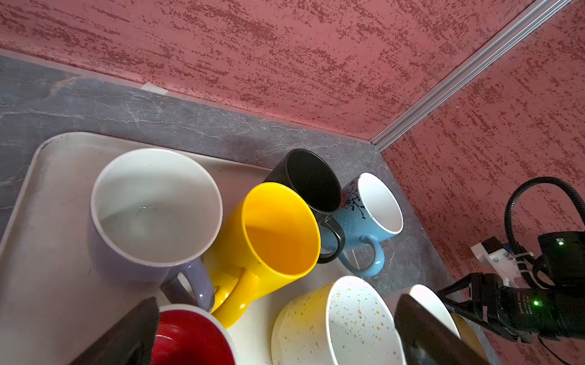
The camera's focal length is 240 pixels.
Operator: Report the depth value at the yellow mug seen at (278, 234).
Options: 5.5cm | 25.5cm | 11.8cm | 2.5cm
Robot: 25.5cm
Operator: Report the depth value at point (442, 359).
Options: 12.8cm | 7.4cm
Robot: 7.4cm
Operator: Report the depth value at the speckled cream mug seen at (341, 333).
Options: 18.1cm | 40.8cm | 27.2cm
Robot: 27.2cm
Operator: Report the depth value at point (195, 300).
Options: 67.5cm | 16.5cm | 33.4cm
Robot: 16.5cm
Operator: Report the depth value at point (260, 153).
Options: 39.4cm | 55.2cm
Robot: 39.4cm
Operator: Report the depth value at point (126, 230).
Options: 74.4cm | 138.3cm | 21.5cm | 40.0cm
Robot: 21.5cm
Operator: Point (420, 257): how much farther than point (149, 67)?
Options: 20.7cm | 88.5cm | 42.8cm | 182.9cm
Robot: 20.7cm
